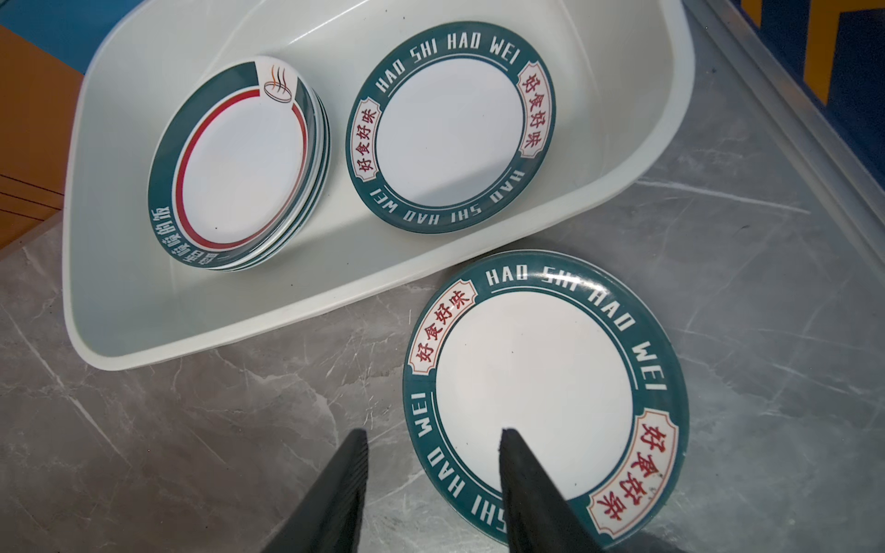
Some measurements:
**Question:** What is the distance that the fingertips are from the lettered plate at pixel <232, 169>?
1: 697mm
2: 325mm
3: 71mm
4: 152mm
**Answer:** 2

**Question:** how much further forward from the gripper tips to the plastic bin at pixel <149, 309>
1: 127mm
2: 184mm
**Answer:** 2

**Question:** Side offset from my fingertips to the plastic bin at pixel <149, 309>?
1: right 263mm
2: left 263mm
**Answer:** 2

